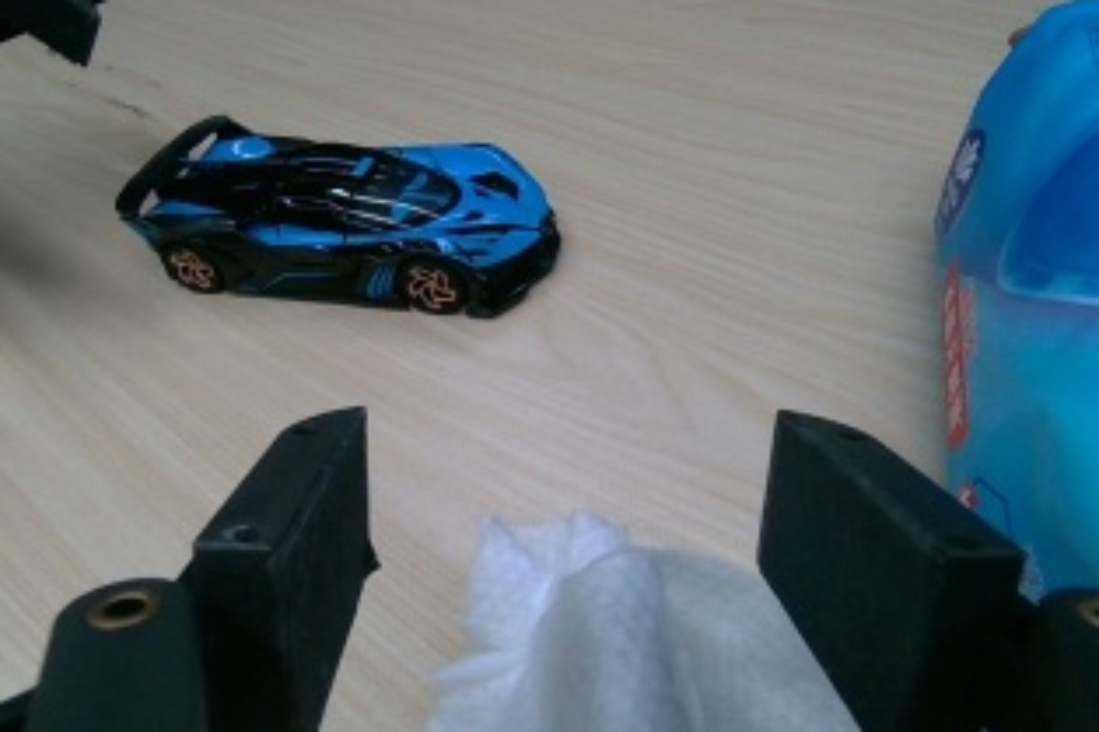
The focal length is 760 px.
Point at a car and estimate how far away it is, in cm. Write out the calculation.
Location: (285, 218)
Edge pixels: (117, 196), (556, 235)
Span in the image = √((556 - 117)² + (235 - 196)²) = 441 px
Real span ≈ 15.5 cm
Depth = focal length · real span / span in the image = 760 · 15.5 / 441 = 26.7 cm
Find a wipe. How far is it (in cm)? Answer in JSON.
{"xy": [719, 712], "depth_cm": 14.7}
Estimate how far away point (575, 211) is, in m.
0.281
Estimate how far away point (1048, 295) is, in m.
0.143
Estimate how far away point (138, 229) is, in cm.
26.3
